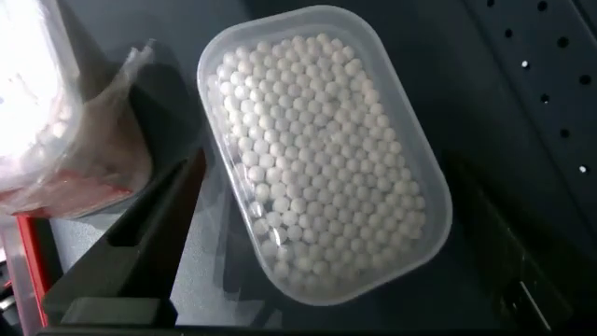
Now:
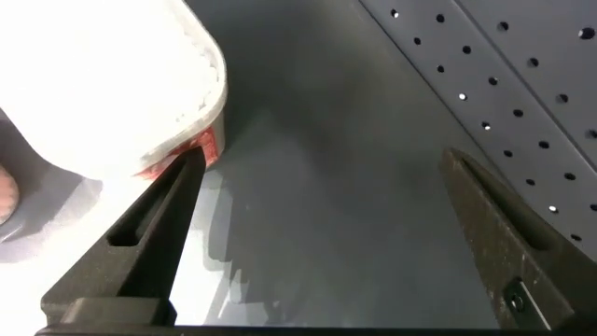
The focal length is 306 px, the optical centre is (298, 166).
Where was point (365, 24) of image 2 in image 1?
[508, 99]
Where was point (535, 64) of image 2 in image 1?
out of view
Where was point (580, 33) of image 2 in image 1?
out of view
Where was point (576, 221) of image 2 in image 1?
out of view
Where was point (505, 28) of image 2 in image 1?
out of view
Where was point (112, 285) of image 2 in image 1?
on the gripper
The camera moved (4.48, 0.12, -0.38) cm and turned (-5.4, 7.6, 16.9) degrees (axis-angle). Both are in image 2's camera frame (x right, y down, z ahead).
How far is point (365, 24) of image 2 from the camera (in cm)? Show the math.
In image 1: (508, 99)
Lens distortion: small
With the camera's turn undone = (508, 99) rotated by (5.4, -7.6, -16.9) degrees = (429, 24)
Parallax in x = 429 - 365 = 64 px
Pixels from centre = 429 - 298 = 131 px
Depth = (focal length * move right - pixels from centre * move ahead) / parallax = (306 * 4.48 - 131 * (-0.38)) / 64 = (1370.88 - (-49.78)) / 64 = 1420.66 / 64 = 22.2 cm
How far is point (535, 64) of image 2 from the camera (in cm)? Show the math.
In image 1: out of view, so can't triangulate
Estimated depth ~ 16.0 cm
